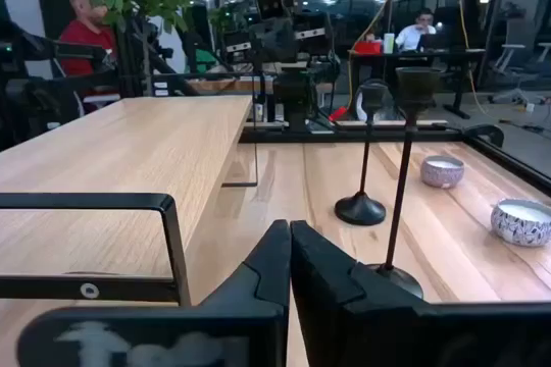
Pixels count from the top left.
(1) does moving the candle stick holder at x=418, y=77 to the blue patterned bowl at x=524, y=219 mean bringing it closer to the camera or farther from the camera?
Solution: farther
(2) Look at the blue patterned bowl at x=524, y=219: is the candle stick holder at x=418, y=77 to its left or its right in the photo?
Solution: left
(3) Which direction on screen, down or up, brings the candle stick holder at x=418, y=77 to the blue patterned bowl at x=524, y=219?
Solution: down
